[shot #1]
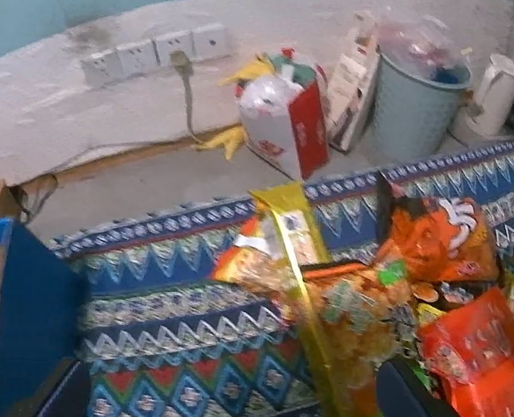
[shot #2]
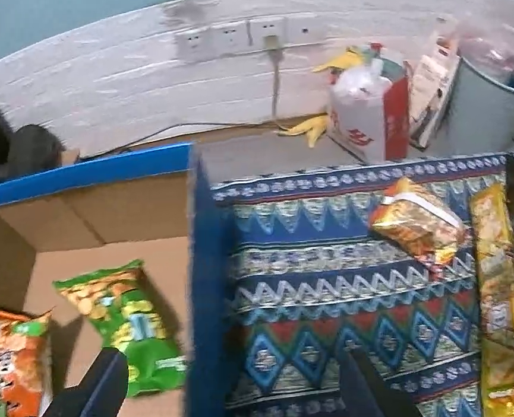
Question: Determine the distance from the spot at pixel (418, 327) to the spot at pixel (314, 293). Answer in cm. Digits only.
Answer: 9.7

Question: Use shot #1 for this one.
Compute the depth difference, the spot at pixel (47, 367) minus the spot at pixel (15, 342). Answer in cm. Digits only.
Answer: 3.0

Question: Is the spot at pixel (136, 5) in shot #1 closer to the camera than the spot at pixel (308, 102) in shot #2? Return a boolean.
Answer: true

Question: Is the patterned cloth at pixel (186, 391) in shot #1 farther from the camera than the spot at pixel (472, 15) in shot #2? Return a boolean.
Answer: false

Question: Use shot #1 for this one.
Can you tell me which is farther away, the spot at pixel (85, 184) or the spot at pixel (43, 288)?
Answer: spot at pixel (85, 184)

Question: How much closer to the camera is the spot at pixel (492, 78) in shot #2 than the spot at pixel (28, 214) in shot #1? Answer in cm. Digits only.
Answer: 18.7

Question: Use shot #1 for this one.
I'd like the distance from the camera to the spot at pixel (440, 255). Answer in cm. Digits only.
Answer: 27.0

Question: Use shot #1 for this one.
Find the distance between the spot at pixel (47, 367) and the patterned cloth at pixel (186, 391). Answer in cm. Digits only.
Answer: 11.3

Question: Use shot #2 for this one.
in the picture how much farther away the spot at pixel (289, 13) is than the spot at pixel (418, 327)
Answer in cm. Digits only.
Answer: 47.2

